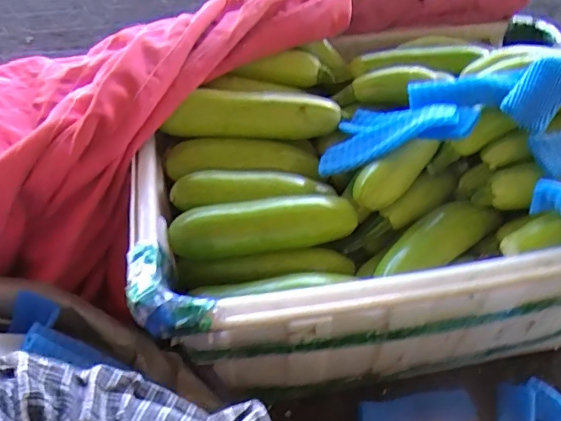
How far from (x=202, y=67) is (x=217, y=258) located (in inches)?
9.56

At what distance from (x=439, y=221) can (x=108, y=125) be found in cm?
41.1

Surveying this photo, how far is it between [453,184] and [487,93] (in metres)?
0.127

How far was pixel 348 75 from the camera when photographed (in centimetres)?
73.1

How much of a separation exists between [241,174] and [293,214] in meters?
0.097

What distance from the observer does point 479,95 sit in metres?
0.581

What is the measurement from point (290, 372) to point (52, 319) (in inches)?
11.59

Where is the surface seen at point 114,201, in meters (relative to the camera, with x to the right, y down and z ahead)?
(-0.208, -0.011, 0.598)

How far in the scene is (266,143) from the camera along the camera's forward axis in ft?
2.128

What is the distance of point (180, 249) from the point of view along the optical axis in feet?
1.823

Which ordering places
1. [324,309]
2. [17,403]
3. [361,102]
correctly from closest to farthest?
[17,403] < [324,309] < [361,102]

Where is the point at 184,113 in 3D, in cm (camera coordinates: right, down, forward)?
(-12.1, -12.3, 60.6)

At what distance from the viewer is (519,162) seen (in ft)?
1.923

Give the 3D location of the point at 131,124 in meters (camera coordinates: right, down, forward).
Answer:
(-0.176, -0.101, 0.563)

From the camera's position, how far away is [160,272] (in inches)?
18.63

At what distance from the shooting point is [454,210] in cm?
59.6

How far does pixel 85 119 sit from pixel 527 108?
509mm

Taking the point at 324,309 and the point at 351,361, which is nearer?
the point at 324,309

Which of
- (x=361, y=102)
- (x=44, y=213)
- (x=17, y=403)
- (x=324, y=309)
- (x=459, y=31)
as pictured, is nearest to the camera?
(x=17, y=403)

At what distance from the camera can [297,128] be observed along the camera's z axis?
65.6 cm

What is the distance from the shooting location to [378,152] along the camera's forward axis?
57.5 centimetres

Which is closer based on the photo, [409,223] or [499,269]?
[499,269]
